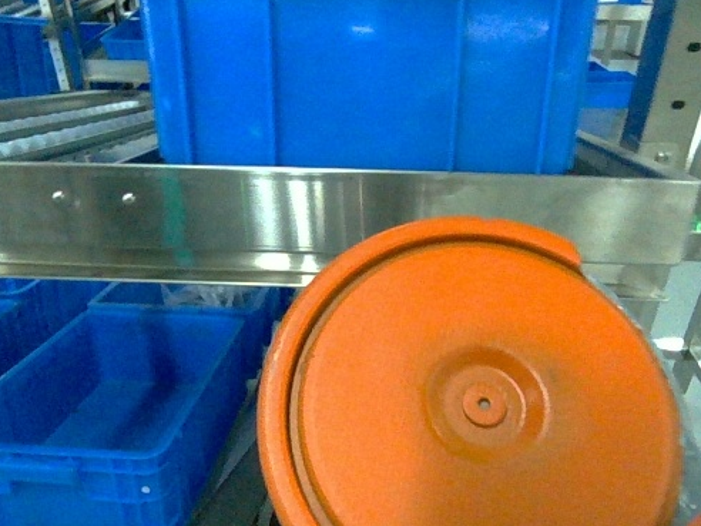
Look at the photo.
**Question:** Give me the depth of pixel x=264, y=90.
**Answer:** About 42.3cm

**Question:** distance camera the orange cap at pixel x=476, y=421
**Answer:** About 6.4cm

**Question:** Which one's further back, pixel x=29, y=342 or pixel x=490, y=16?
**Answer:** Pixel x=29, y=342

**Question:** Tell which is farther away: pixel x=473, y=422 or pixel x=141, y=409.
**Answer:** Pixel x=141, y=409

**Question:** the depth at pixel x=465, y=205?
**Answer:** About 43.1cm

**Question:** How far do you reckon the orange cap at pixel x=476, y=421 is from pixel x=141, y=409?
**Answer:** About 110.7cm

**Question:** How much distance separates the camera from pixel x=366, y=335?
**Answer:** About 6.6cm

